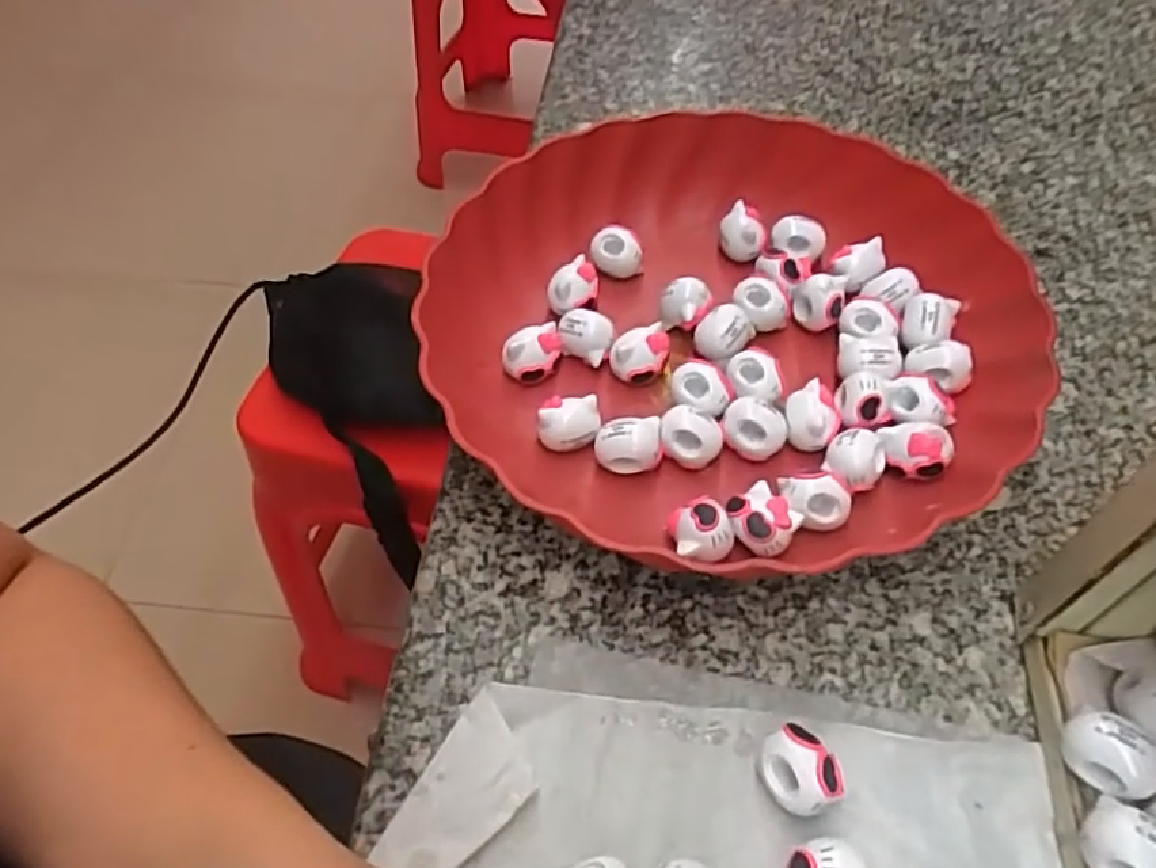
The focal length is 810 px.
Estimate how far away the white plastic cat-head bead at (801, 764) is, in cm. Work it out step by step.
Edge pixels: (772, 732), (826, 809)
Real size: about 2.9 cm
Size in pixels = sqrt((826 - 772)^2 + (809 - 732)^2) = 94 px
Depth = focal length * real size / size in pixels = 810 * 2.9 / 94 = 25.0 cm
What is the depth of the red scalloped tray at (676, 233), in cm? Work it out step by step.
Edge pixels: (417, 335), (1057, 335)
Real size: about 27.3 cm
Size in pixels = 1057 - 417 = 640 px
Depth = focal length * real size / size in pixels = 810 * 27.3 / 640 = 34.6 cm
